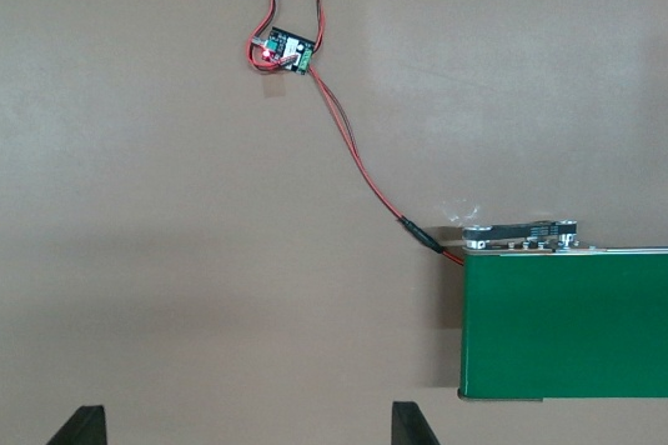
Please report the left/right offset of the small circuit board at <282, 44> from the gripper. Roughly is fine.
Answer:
right by 1 cm
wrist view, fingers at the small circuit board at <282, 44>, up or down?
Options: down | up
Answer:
up
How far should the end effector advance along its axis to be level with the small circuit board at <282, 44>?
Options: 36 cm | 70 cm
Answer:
36 cm
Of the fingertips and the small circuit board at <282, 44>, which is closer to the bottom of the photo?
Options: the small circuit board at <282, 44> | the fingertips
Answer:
the fingertips
